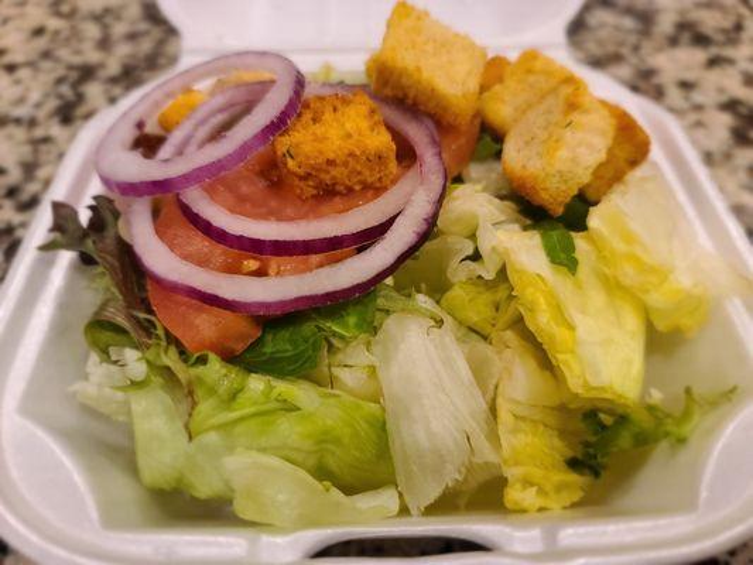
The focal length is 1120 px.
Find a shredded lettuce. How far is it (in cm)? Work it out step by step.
Pixel: (294, 423)
Endpoints: (192, 382), (392, 462)
Span in the image = sqrt((392 - 192)^2 + (462 - 382)^2) = 215 px
Physical span ≈ 4.6 cm
Distance from the camera = focal length * physical span / span in the image = 1120 * 4.6 / 215 = 24.0 cm
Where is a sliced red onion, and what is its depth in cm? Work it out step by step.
Pixel: (321, 277)
Endpoints: (163, 283), (437, 212)
Span in the image = sqrt((437 - 163)^2 + (283 - 212)^2) = 283 px
Physical span ≈ 6.2 cm
Distance from the camera = focal length * physical span / span in the image = 1120 * 6.2 / 283 = 24.5 cm
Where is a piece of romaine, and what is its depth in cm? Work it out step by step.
Pixel: (431, 410)
Endpoints: (407, 314), (451, 486)
Span in the image = sqrt((451 - 407)^2 + (486 - 314)^2) = 178 px
Physical span ≈ 3.8 cm
Distance from the camera = focal length * physical span / span in the image = 1120 * 3.8 / 178 = 23.9 cm
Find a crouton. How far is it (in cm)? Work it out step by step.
Pixel: (557, 146)
Endpoints: (526, 198), (589, 93)
Span in the image = sqrt((589 - 526)^2 + (198 - 93)^2) = 122 px
Physical span ≈ 2.9 cm
Distance from the camera = focal length * physical span / span in the image = 1120 * 2.9 / 122 = 26.6 cm
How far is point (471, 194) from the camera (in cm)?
26.9
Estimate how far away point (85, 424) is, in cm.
24.6
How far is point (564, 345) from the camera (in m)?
0.237
